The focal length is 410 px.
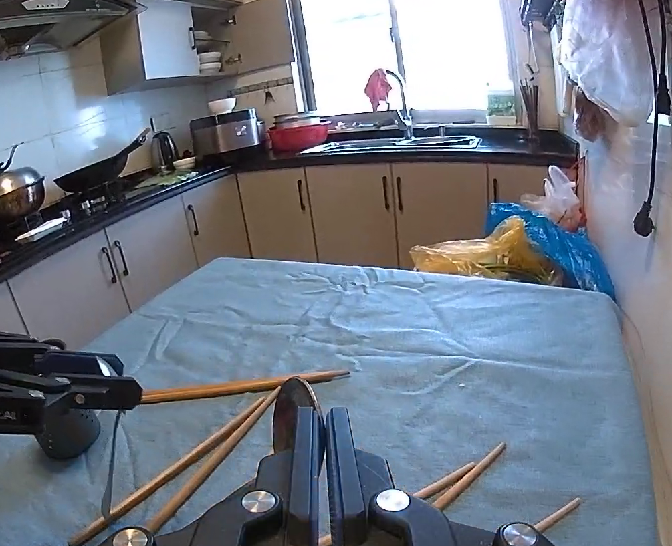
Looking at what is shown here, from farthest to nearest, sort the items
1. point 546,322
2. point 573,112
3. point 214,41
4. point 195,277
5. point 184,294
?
point 214,41 → point 573,112 → point 195,277 → point 184,294 → point 546,322

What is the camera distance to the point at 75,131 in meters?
1.514

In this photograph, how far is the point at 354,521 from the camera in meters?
0.070

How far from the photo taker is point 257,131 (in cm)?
178.7

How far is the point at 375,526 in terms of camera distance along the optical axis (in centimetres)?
7.0

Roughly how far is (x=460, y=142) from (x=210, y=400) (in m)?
1.411

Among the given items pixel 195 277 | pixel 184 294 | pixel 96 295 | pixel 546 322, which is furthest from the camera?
pixel 96 295

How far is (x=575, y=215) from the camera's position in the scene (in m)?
1.101

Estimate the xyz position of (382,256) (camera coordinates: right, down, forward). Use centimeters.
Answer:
(19.1, -7.0, 170.1)

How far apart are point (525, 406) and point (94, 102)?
6.694 ft

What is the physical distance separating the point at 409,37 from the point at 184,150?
1.373m

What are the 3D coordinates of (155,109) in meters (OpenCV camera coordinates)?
(-0.957, -0.907, 1.950)

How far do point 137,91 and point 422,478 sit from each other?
7.030 ft

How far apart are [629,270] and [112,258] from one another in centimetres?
143.2

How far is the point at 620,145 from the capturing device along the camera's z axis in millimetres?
700

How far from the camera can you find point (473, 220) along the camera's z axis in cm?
147.4

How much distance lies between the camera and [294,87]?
6.871ft

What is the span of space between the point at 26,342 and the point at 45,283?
101.2cm

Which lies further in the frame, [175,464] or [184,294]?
[184,294]

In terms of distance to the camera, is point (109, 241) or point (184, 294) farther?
point (109, 241)

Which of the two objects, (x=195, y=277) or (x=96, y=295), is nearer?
(x=195, y=277)

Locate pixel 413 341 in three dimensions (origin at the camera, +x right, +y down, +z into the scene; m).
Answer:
(0.090, 0.078, 0.464)

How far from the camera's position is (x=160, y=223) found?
1420 millimetres
